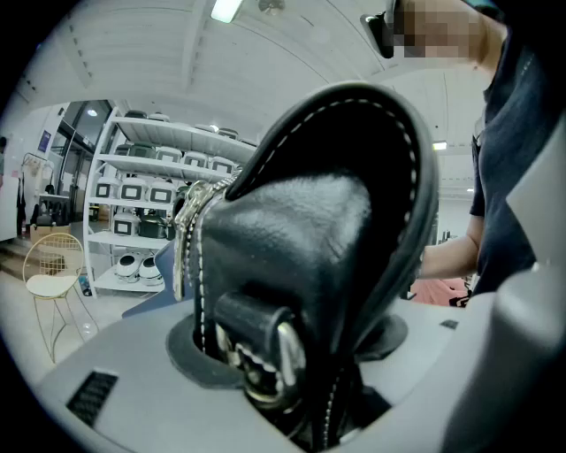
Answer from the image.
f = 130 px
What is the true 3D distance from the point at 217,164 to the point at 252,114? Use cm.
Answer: Around 132.5cm.
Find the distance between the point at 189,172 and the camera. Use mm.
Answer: About 1361mm.
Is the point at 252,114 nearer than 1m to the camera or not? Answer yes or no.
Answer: no
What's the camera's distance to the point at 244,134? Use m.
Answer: I'd estimate 1.935m.
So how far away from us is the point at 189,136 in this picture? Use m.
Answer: 1.210m, roughly.
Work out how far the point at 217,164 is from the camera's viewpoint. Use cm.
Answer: I'd say 147.2cm.
